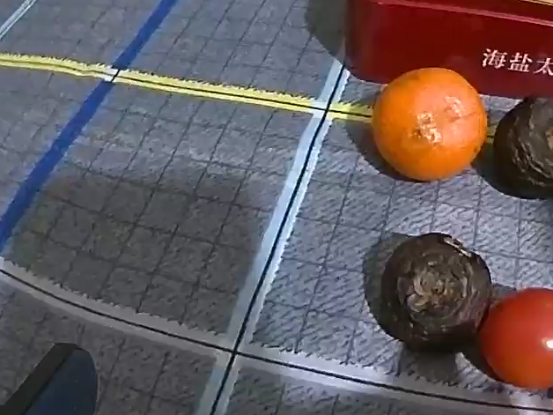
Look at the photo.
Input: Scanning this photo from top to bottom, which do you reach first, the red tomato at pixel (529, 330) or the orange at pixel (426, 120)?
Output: The orange.
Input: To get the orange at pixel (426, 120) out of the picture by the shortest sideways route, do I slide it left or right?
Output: Right.
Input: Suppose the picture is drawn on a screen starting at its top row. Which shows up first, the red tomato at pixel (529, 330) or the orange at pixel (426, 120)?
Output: The orange.
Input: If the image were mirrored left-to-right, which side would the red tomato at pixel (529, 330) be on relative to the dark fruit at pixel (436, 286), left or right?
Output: Left.
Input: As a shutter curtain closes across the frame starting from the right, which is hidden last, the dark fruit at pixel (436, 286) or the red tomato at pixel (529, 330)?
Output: The dark fruit.
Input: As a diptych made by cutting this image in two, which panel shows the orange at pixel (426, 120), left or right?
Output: Right.
